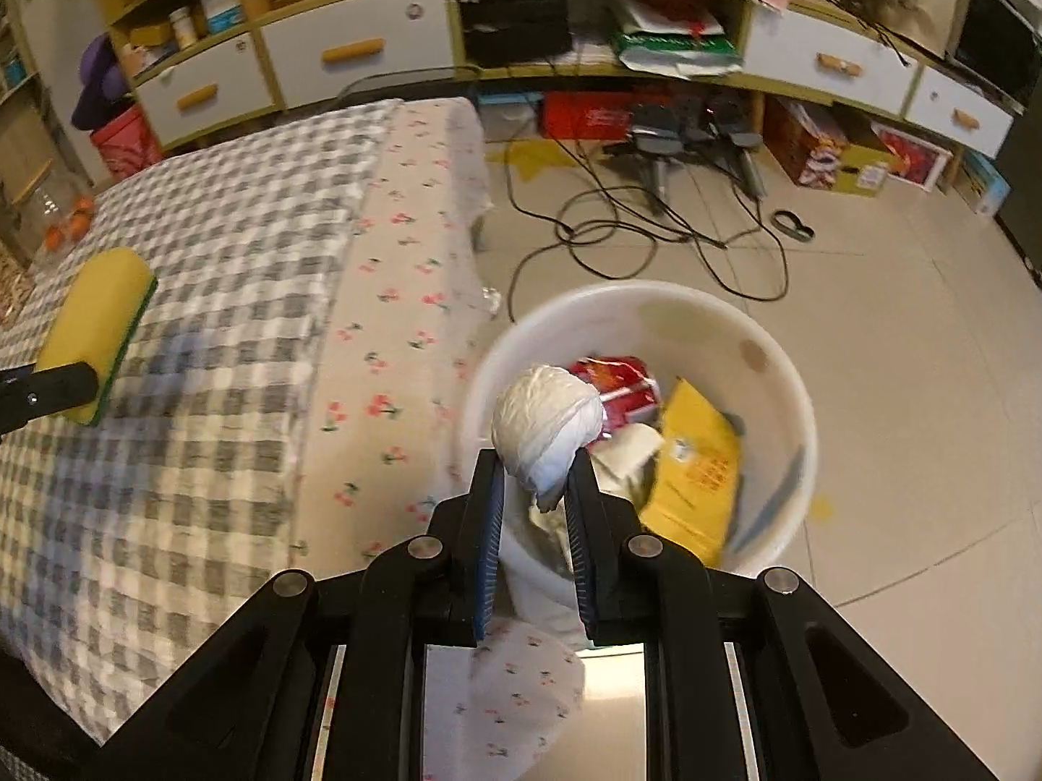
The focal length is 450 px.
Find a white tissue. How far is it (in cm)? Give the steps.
Position in the image: (549, 414)
Edges: (512, 476), (573, 375)
Span in the image = √((573 - 512)² + (476 - 375)²) = 118 px
True span ≈ 3.2 cm
Depth = focal length × true span / span in the image = 450 × 3.2 / 118 = 12.2 cm
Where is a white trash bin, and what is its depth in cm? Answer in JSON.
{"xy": [682, 332], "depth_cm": 26.8}
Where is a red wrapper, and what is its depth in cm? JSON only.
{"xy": [630, 394], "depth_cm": 27.9}
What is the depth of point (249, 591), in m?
0.153
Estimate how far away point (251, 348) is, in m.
0.231
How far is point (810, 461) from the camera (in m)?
0.185
